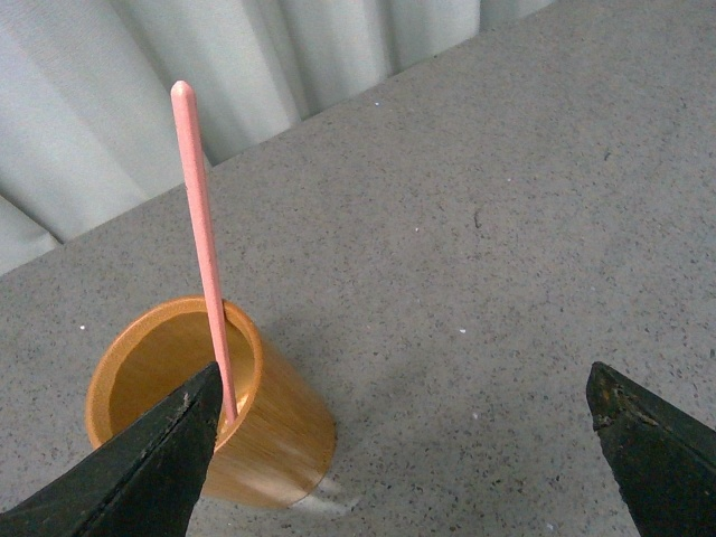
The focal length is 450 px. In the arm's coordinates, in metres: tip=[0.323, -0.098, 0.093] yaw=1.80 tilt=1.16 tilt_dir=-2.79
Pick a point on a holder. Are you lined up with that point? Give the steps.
Holder: at (241, 430)
Going straight down, the gripper lands at: (460, 504)
Error right in the image ≈ -0.073 m
Error up in the image ≈ 0.011 m
Image right, in the arm's axes = (cos(yaw), sin(yaw)) = (cos(1.80), sin(1.80)) = (-0.227, 0.974)
Image up, in the arm's axes = (-sin(yaw), cos(yaw)) = (-0.974, -0.227)
Move = error right · image right + error up · image up = -0.073 · (-0.227, 0.974) + 0.011 · (-0.974, -0.227) = (0.006, -0.074) m
New position = tip + move = (0.323, -0.098) + (0.006, -0.074) = (0.329, -0.172) m
Distance to move = √(0.006² + (-0.074)²) = 0.074 m
Lined up (within 0.02 m)? 0.074 ≥ 0.02, so no
